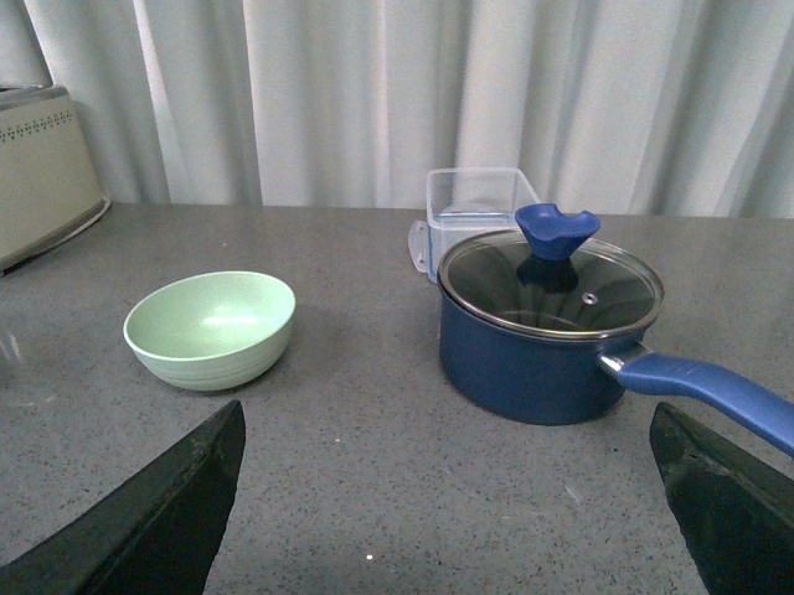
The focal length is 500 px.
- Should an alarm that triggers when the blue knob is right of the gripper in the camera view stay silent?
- No
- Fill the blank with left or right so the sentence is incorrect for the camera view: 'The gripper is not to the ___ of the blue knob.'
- Left
